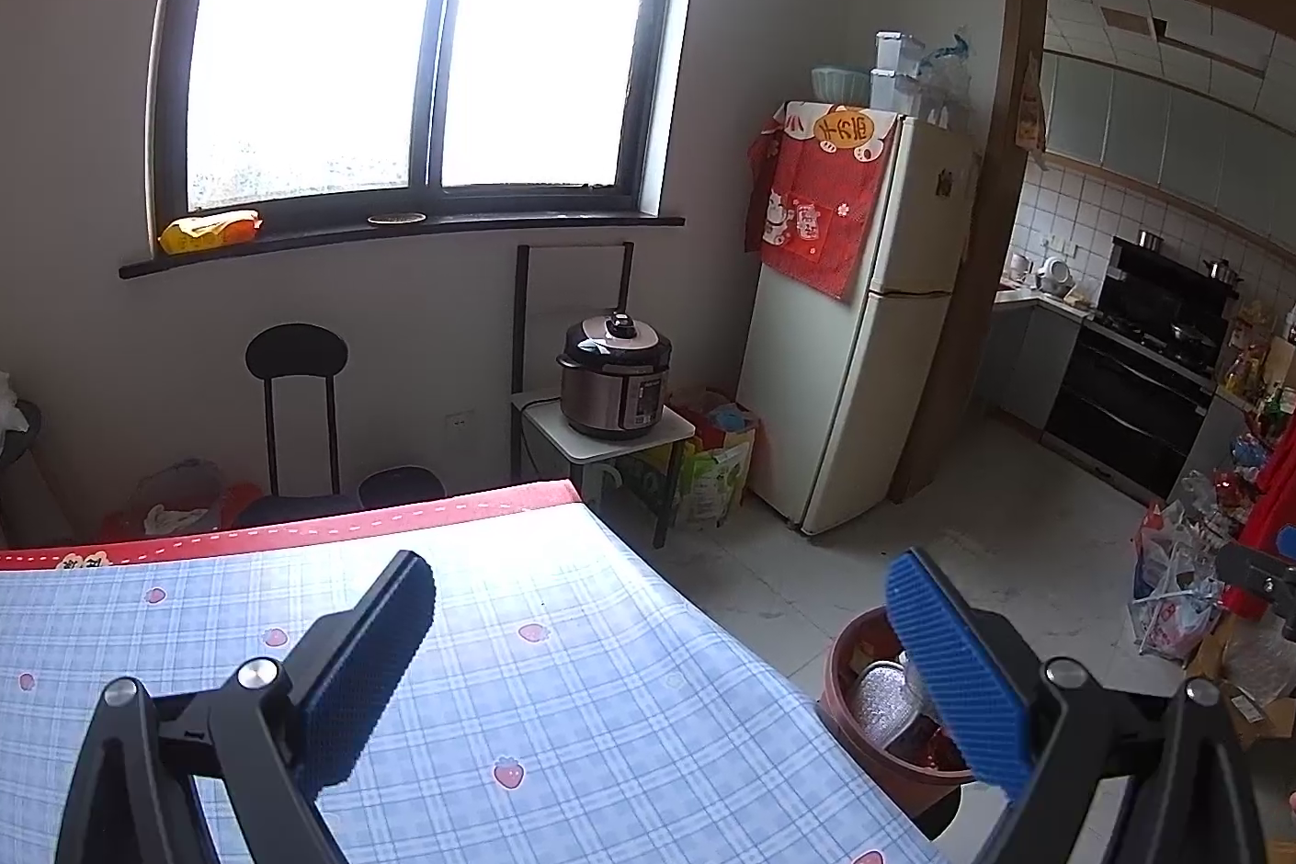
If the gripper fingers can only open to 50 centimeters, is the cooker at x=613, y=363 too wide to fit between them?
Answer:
No
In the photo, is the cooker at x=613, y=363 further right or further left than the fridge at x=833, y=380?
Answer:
left
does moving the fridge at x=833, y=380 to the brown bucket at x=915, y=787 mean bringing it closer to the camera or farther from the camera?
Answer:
closer
